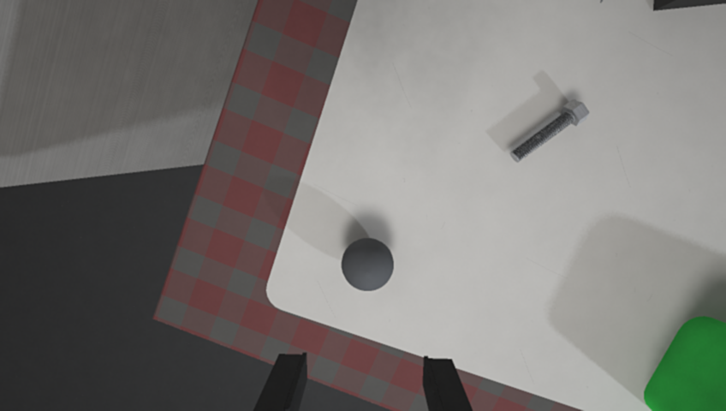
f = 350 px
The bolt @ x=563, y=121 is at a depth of 253 millimeters.
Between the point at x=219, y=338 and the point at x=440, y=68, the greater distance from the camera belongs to the point at x=219, y=338.
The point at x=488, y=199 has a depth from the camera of 275 millimeters.
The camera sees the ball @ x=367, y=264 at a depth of 245 millimeters.
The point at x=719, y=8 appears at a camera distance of 249 millimeters.
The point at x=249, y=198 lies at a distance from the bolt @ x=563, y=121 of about 243 millimeters.
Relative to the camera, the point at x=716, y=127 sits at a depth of 262 millimeters.
